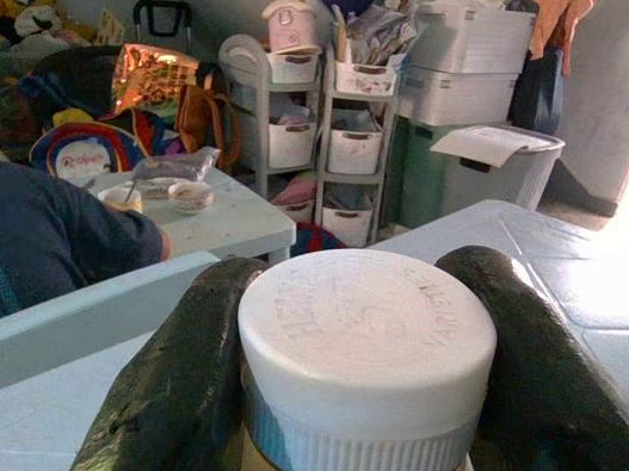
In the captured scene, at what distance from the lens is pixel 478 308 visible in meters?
0.071

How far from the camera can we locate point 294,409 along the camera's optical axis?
0.060 meters

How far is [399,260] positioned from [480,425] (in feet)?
0.092

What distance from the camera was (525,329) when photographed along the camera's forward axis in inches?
2.61

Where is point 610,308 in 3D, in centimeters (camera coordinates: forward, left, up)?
(38.6, -23.8, -5.9)

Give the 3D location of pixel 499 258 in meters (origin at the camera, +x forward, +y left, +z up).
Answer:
(0.083, -0.032, -0.004)

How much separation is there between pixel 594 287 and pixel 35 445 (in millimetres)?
423

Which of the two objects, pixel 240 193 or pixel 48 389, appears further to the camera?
pixel 240 193

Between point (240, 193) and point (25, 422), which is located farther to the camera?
point (240, 193)

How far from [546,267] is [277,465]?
434mm

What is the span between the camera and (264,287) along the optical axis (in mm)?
73

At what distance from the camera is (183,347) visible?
6.3 cm

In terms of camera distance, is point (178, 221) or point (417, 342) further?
point (178, 221)

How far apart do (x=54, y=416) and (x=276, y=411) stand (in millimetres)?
230

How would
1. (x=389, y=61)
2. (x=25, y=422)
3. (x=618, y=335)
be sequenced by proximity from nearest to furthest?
(x=25, y=422)
(x=618, y=335)
(x=389, y=61)

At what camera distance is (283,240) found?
40.47 inches

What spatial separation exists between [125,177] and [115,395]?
1.268 meters

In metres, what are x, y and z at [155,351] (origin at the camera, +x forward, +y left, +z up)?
(0.063, 0.021, -0.015)

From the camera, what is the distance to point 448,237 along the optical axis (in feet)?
1.581

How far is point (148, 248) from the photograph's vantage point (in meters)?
0.688

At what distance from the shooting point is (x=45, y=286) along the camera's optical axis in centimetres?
52.6

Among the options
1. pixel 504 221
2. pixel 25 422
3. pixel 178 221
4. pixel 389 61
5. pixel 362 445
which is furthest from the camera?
pixel 389 61

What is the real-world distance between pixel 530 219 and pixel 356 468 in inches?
21.42
